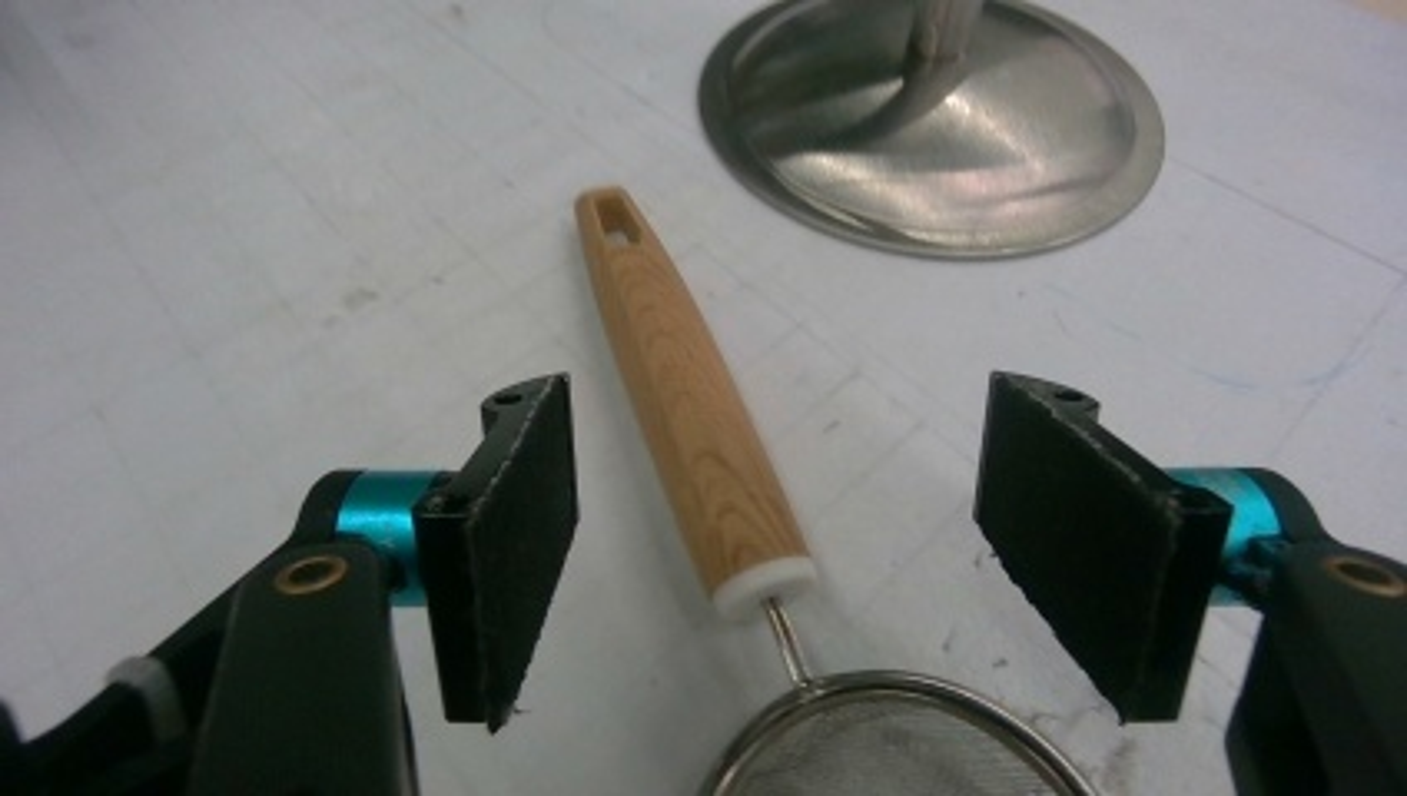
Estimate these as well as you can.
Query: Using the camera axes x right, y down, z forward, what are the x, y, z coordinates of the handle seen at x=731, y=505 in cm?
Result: (0.6, 2.1, 13.7)
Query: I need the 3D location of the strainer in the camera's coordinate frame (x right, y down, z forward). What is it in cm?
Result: (3.0, 6.0, 12.9)
